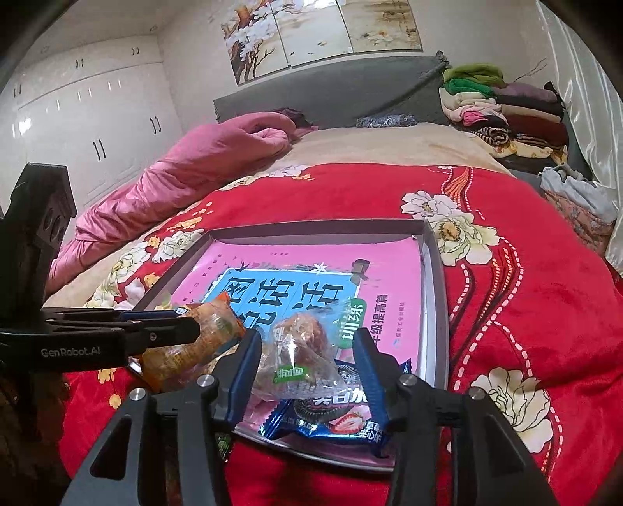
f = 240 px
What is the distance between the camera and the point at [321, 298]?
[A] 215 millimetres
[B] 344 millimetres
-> A
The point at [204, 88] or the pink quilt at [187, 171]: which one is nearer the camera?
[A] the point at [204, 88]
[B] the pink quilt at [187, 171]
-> B
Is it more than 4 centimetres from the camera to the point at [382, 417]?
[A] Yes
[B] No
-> A
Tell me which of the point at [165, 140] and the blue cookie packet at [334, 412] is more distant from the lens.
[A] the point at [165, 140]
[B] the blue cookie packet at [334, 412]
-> A
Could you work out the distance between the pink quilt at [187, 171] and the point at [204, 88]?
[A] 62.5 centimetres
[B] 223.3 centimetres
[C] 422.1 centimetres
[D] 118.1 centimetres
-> B
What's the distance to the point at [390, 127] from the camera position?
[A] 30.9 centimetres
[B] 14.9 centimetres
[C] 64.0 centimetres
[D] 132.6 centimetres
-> D
